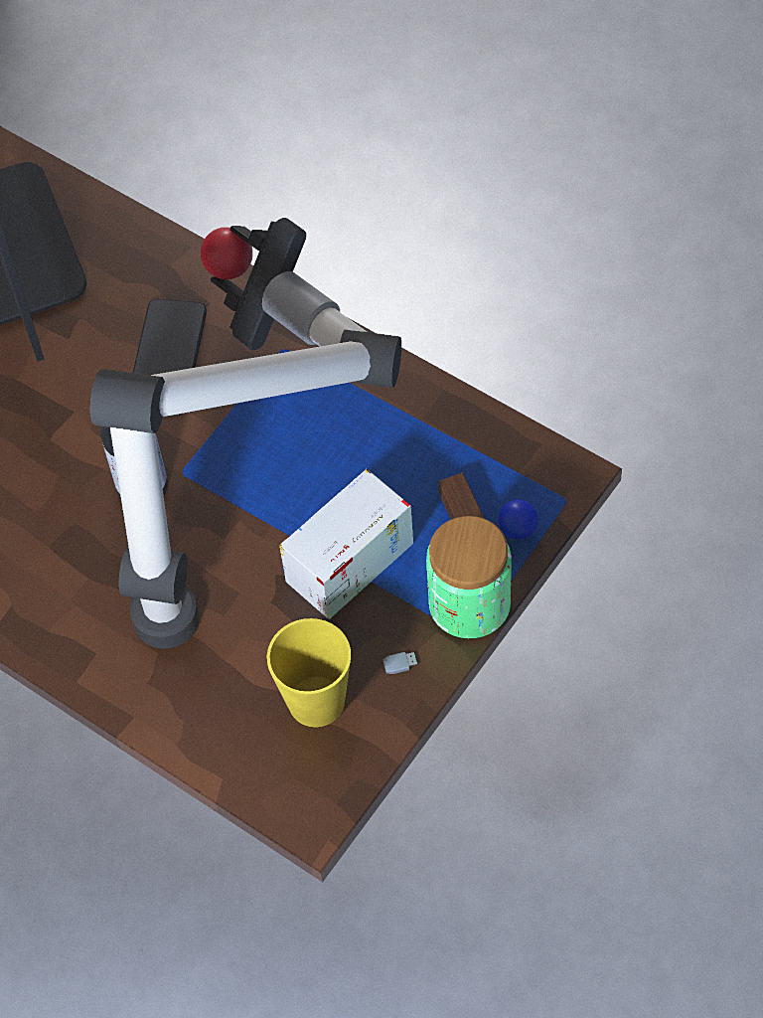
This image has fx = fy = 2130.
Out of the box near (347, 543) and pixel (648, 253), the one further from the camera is pixel (648, 253).
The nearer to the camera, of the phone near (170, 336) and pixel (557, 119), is the phone near (170, 336).
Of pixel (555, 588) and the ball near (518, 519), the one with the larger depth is pixel (555, 588).
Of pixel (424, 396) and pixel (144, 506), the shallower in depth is pixel (144, 506).
